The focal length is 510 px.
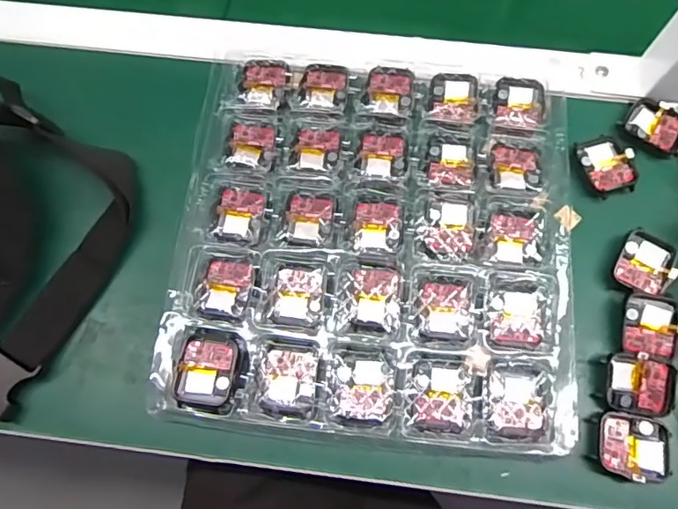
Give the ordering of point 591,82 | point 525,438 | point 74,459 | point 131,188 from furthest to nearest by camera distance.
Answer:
point 74,459
point 591,82
point 131,188
point 525,438

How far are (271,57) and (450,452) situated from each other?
12.22 inches

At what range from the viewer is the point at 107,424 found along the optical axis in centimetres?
31.9

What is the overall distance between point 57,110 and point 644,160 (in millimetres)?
482

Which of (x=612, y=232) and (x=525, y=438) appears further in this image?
(x=612, y=232)

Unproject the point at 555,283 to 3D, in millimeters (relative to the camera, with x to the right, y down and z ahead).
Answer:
(143, 19, 333)

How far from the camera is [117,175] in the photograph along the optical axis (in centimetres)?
35.3

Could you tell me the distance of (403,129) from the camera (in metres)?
0.372

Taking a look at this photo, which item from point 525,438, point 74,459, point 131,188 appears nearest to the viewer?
point 525,438

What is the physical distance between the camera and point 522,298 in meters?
0.334

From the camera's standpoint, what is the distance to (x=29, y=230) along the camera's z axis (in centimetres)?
34.6

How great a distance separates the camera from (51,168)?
0.373 metres

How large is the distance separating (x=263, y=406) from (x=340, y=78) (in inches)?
9.85

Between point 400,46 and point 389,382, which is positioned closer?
point 389,382

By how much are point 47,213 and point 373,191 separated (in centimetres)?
23.2

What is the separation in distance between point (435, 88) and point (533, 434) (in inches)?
10.07

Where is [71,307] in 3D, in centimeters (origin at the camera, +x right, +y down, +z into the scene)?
(-18.0, 3.6, 34.1)

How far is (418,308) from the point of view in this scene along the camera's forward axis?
33.3 centimetres

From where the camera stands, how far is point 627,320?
33.4 cm

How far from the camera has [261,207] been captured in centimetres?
36.0

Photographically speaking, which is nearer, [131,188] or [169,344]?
[169,344]

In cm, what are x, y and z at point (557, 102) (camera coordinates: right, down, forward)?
(16.4, -11.4, 37.8)

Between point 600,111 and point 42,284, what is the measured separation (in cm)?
42.5
